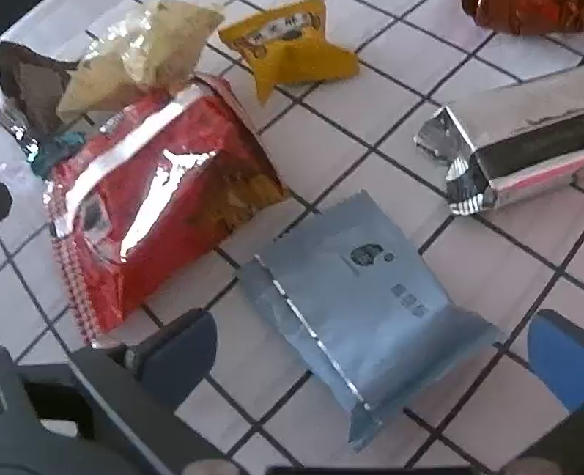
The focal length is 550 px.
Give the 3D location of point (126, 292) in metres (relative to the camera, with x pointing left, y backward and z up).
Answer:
(0.064, -0.202, -0.021)

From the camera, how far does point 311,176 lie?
0.231 meters

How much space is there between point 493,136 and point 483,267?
0.051 meters

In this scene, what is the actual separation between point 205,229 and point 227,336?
0.041 meters

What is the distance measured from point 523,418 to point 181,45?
8.29 inches

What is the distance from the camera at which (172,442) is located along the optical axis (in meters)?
0.066

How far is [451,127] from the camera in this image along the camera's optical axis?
0.207 meters

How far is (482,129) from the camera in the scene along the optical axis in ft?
0.654

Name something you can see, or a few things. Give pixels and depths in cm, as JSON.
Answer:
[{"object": "silver-black bar", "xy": [555, 145], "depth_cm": 19.1}, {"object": "yellow pack", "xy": [292, 50], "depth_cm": 24.1}, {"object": "light blue pouch", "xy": [365, 314], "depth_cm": 17.4}]

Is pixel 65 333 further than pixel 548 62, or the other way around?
pixel 548 62

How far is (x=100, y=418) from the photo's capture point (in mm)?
75

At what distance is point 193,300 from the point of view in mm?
212

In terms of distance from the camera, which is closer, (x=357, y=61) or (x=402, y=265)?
(x=402, y=265)

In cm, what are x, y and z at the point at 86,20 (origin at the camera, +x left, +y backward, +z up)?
(14.5, -33.2, 14.2)

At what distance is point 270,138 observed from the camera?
246 millimetres

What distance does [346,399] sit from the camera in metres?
0.165

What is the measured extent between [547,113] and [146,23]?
182mm

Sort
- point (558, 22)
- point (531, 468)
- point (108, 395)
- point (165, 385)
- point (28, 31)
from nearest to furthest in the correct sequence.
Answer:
point (531, 468), point (108, 395), point (165, 385), point (558, 22), point (28, 31)
